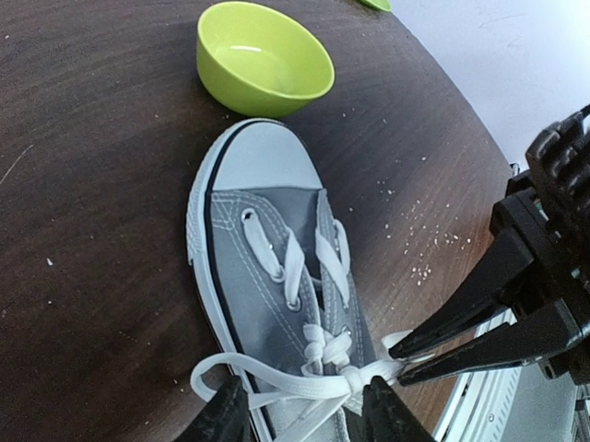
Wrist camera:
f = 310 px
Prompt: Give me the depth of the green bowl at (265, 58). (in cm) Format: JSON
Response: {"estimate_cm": 24.5}

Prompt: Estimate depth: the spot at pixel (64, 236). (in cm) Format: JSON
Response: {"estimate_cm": 13.6}

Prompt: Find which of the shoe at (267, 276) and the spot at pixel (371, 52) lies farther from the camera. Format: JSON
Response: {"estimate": "spot at pixel (371, 52)"}

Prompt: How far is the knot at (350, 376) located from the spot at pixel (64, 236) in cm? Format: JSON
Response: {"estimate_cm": 16.3}

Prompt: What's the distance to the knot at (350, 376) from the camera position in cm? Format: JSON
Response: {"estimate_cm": 12.1}

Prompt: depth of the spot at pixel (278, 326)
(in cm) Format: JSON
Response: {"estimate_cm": 14.7}

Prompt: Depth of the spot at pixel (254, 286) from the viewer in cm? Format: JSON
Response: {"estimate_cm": 15.0}

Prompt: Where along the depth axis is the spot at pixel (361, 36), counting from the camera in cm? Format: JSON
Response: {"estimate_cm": 41.0}

